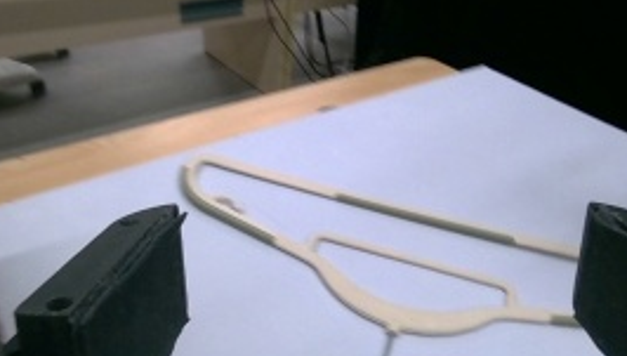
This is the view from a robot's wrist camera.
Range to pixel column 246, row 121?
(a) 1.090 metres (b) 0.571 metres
b
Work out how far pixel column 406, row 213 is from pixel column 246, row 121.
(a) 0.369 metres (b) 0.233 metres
b
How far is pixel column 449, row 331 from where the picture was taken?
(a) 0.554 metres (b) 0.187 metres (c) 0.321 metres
c
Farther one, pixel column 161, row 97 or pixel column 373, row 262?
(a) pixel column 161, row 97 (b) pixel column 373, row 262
a
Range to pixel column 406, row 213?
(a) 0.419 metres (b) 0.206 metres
a
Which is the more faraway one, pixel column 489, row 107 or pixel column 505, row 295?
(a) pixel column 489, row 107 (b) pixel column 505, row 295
a
